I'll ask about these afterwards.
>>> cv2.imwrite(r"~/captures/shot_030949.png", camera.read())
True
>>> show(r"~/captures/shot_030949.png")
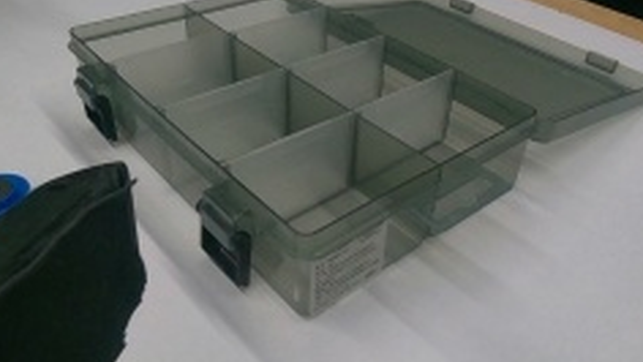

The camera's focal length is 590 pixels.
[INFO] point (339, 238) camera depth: 19.2cm
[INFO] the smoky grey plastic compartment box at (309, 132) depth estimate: 23.3cm
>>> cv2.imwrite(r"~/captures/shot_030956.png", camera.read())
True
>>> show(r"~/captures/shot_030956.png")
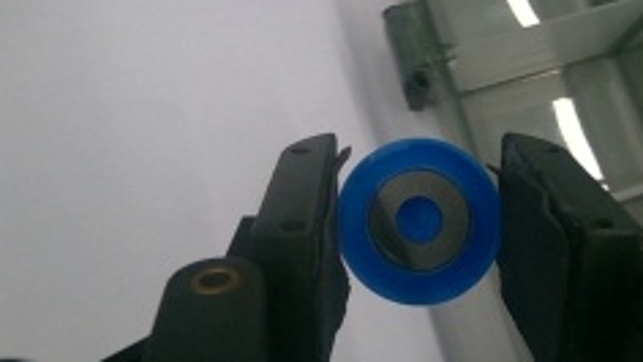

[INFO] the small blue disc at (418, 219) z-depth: 8.9cm
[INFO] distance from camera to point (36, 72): 20.6cm
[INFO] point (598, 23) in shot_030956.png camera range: 15.9cm
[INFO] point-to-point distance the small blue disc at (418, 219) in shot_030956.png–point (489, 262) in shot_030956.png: 1.3cm
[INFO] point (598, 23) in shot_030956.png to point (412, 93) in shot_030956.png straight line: 5.6cm
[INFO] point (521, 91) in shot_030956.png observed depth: 19.1cm
